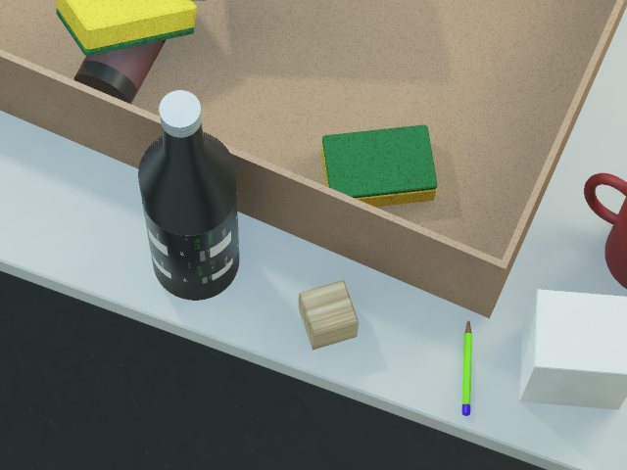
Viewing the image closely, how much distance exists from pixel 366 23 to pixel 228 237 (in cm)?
30.0

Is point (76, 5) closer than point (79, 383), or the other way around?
point (76, 5)

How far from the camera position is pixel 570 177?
1640 millimetres

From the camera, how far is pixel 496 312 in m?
1.59

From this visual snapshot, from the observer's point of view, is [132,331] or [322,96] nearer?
[322,96]

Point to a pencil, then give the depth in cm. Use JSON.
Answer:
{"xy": [466, 370], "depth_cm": 156.3}

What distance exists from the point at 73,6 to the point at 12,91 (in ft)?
0.32

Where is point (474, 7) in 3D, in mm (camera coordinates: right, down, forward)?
(149, -211, 1700)

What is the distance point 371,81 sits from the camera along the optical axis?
65.70 inches

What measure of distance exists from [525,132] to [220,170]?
1.185 feet

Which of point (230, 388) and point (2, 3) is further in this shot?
point (230, 388)

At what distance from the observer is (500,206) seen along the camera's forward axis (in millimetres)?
1625

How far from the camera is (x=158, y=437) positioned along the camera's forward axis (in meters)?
2.29

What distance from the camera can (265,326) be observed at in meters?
1.58

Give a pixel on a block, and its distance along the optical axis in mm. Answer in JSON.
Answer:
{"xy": [328, 314], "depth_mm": 1544}

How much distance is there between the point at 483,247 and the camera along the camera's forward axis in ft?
5.28

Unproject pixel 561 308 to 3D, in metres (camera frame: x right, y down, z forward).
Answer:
(0.202, 0.060, 1.490)

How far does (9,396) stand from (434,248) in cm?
95.9

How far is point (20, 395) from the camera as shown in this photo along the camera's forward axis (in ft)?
7.58
